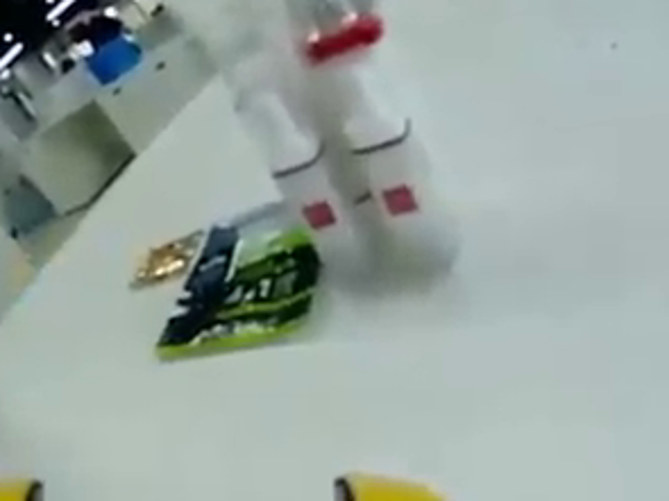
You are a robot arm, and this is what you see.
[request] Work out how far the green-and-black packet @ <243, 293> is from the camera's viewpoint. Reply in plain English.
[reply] The camera sees the green-and-black packet @ <243, 293> at a depth of 30.5cm.
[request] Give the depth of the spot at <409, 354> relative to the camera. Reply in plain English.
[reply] The depth of the spot at <409, 354> is 22.0cm.
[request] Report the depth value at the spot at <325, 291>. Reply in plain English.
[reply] Relative to the camera, the spot at <325, 291> sits at a depth of 28.0cm.
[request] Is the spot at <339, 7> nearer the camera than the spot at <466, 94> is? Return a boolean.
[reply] true
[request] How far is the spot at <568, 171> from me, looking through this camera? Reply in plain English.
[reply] Looking through the camera, the spot at <568, 171> is about 26.7cm away.
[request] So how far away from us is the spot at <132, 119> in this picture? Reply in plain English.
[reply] The spot at <132, 119> lies at roughly 265.3cm from the camera.
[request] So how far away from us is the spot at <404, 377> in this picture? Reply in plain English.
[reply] The spot at <404, 377> appears at a camera distance of 21.1cm.
